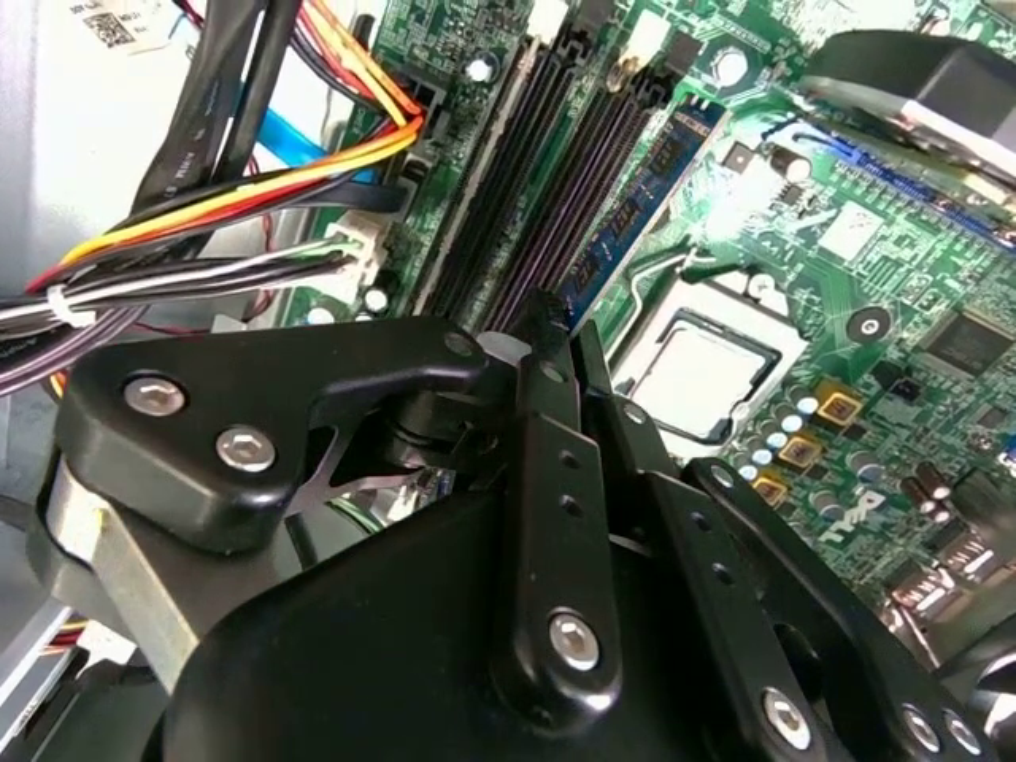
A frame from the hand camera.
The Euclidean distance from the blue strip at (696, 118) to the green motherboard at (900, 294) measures 8.4 centimetres.
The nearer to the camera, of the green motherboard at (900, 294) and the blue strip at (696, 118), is the blue strip.
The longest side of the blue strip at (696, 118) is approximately 5.9 centimetres.
